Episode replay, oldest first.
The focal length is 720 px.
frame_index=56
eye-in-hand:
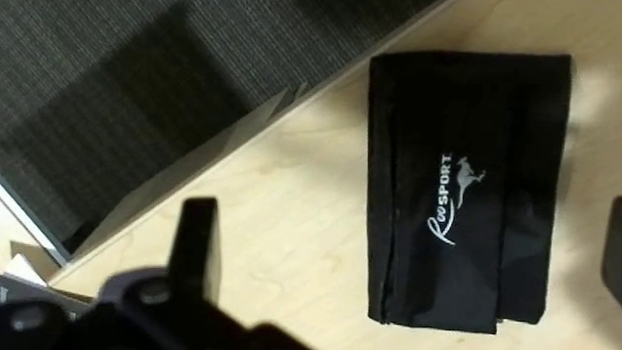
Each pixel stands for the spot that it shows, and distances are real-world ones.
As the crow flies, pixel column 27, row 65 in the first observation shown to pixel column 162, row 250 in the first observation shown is 98.0 centimeters.
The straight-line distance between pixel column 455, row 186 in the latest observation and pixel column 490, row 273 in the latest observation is 5.8 centimeters.
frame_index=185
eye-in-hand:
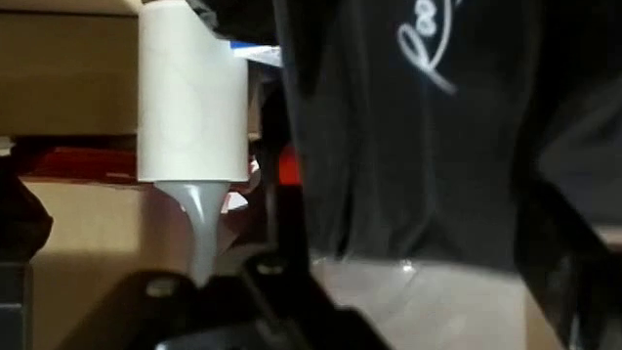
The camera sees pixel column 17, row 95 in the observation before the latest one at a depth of 134.7 centimeters.
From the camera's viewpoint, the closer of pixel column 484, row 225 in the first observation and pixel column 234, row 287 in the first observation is pixel column 484, row 225 in the first observation.
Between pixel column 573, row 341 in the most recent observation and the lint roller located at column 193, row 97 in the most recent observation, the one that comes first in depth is pixel column 573, row 341 in the most recent observation.
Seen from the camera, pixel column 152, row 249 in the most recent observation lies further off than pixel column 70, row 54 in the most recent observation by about 17.7 centimeters.
